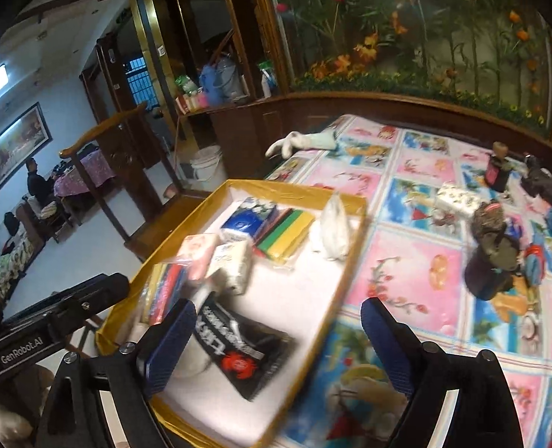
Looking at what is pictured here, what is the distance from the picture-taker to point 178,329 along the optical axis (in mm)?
86

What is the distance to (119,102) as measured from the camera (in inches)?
97.15

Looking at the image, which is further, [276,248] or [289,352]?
[276,248]

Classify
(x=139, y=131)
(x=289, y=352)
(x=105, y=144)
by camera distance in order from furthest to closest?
(x=139, y=131)
(x=105, y=144)
(x=289, y=352)

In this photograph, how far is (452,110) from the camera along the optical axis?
0.821 m

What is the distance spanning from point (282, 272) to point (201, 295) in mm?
98

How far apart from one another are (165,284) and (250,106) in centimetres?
139.9

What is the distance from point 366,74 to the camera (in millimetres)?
1044

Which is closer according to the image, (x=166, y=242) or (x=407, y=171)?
(x=166, y=242)

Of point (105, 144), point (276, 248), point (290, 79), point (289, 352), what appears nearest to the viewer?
point (289, 352)

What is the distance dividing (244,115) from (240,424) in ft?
5.157

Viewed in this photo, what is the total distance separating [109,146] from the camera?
74.3 cm

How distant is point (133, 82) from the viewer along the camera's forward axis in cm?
317.6

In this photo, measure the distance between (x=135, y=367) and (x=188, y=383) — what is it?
0.526 feet

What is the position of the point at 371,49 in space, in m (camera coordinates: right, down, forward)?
(0.507, -0.958, 0.902)

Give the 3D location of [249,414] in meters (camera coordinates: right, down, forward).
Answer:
(-0.024, 0.163, 0.146)

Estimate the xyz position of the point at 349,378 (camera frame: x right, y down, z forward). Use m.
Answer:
(0.064, 0.134, 0.160)

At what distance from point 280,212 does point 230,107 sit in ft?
4.529

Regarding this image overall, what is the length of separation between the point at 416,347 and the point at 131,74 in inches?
202.03

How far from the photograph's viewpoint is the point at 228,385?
0.170 meters

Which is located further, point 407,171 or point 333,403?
point 407,171

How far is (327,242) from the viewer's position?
0.244m

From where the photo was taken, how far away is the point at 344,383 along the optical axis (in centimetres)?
15.7
